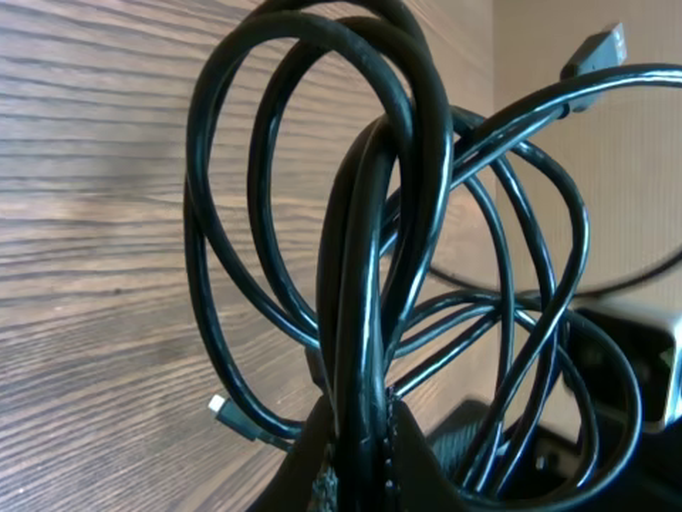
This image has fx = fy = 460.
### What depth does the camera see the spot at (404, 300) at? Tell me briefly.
Looks like 8.4 cm.

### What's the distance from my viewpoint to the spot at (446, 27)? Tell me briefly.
Estimated at 59.9 cm.

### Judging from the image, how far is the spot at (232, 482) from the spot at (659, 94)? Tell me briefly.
77.6 cm or so.

